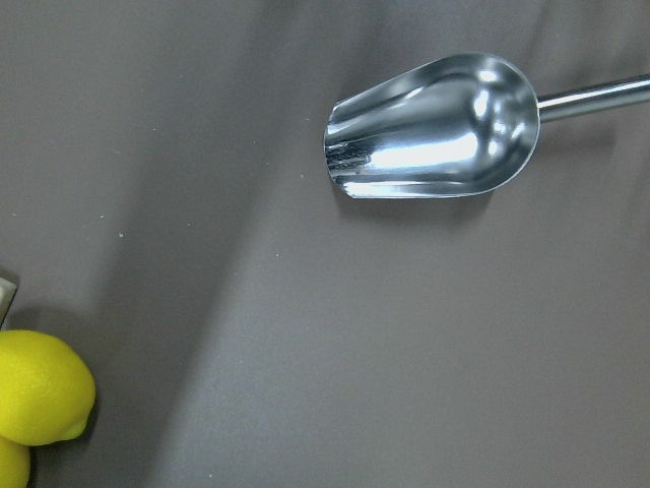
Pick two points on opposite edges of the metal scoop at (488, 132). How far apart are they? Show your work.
Physical size ≈ 9.4 cm
Opposite edges: (480, 53), (495, 187)
Size in pixels = sqrt((495 - 480)^2 + (187 - 53)^2) = 135 px
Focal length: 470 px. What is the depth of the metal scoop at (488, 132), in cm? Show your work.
Depth = focal length * physical size / size in pixels = 470 * 9.4 / 135 = 32.7 cm
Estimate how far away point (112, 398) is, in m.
0.365
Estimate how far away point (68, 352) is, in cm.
33.1
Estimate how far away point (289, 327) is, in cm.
36.9
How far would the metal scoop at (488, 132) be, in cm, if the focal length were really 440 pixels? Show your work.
Depth = focal length * physical size / size in pixels = 440 * 9.4 / 135 = 30.6 cm
